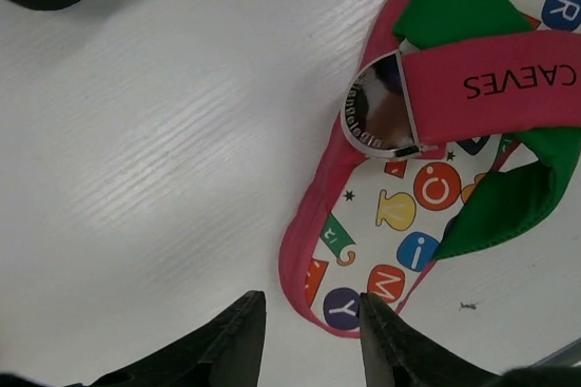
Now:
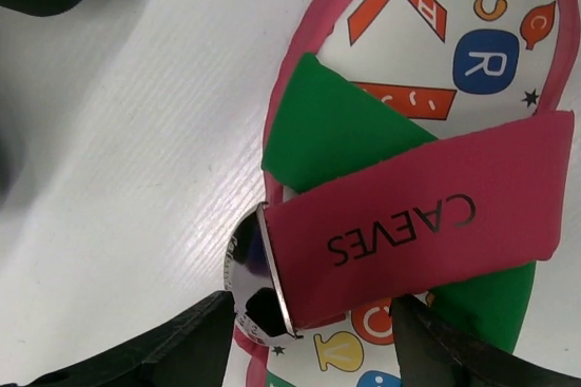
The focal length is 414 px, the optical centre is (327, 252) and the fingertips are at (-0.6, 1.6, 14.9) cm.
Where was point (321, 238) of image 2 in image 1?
[459, 77]
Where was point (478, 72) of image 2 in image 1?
[558, 13]
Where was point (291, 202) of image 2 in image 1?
[433, 49]
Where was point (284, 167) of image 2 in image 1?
[418, 29]
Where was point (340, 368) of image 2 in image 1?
[391, 226]
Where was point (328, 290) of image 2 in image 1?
[454, 118]
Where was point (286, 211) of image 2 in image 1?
[424, 56]
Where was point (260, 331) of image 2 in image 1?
[377, 144]
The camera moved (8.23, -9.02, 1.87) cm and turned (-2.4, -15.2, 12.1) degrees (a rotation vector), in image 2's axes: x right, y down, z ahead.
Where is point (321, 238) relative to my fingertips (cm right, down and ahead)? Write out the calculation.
Match in image 1: (459, 77)
Lens distortion: small
With the camera's turn undone = (459, 77) rotated by (2.4, 15.2, -12.1) degrees = (548, -7)
Parallax in y = -7 - 238 = -245 px
Pixels from centre = -7 - 252 = -259 px
Depth = (focal length · move down - pixels from centre · move ahead) / parallax = (414 · (-9.02) - (-259) · 1.87) / (-245) = (-3734.28 - (-484.33)) / (-245) = -3249.95 / (-245) = 13.3 cm
Right of the camera = (x - centre x) · depth / focal length = (321 - 327) · 13.3 / 414 = -0.2 cm
Down from the camera = (y - centre y) · depth / focal length = (238 - 252) · 13.3 / 414 = -0.4 cm
Offset = (right, down, depth) - fingertips = (-0.2, -0.4, 13.3) - (-0.6, 1.6, 14.9) = (0.4, -2.0, -1.6) cm
If I closed now, would that point be between the fingertips? no
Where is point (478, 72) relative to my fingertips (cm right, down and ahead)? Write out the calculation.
Match in image 1: (558, 13)
Lens distortion: small
With the camera's turn undone = (558, 13) rotated by (2.4, 15.2, -12.1) degrees = (664, -129)
Parallax in y = -129 - 72 = -201 px
Pixels from centre = -129 - 252 = -381 px
Depth = (focal length · move down - pixels from centre · move ahead) / parallax = (414 · (-9.02) - (-381) · 1.87) / (-201) = (-3734.28 - (-712.47)) / (-201) = -3021.81 / (-201) = 15.0 cm
Right of the camera = (x - centre x) · depth / focal length = (478 - 327) · 15.0 / 414 = 5.5 cm
Down from the camera = (y - centre y) · depth / focal length = (72 - 252) · 15.0 / 414 = -6.5 cm
Offset = (right, down, depth) - fingertips = (5.5, -6.5, 15.0) - (-0.6, 1.6, 14.9) = (6.1, -8.1, 0.1) cm
If I closed now, would that point be between the fingertips? no
